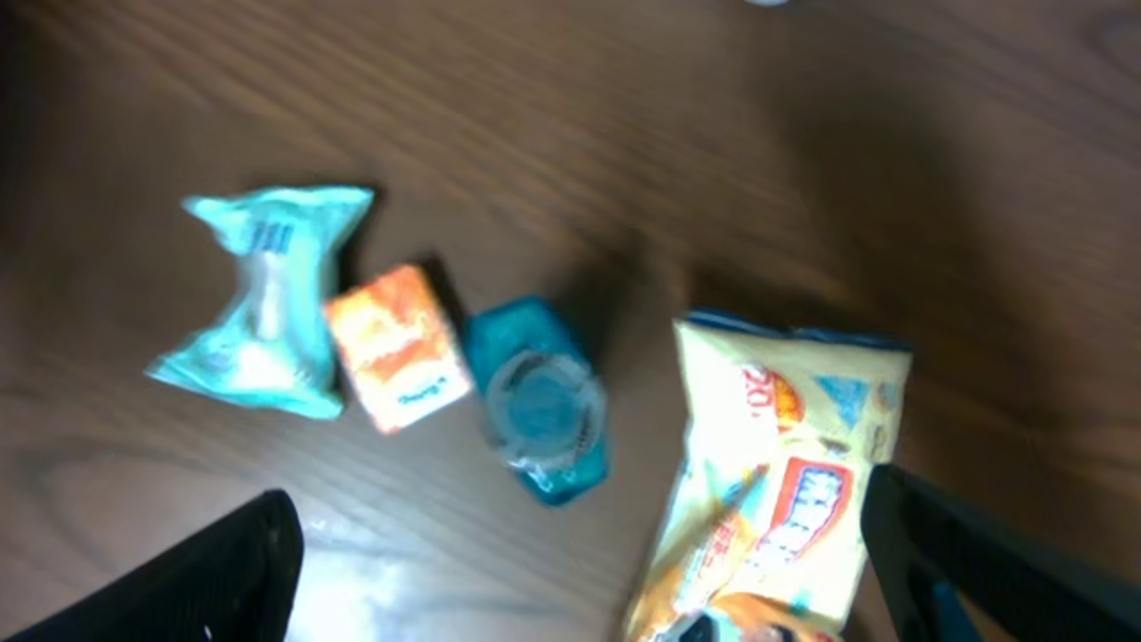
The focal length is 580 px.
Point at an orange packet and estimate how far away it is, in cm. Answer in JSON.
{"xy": [389, 327], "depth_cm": 29.1}
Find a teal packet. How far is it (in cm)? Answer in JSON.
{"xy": [255, 362], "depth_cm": 27.7}
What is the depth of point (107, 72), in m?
0.325
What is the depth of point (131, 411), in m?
0.309
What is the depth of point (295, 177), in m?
0.324
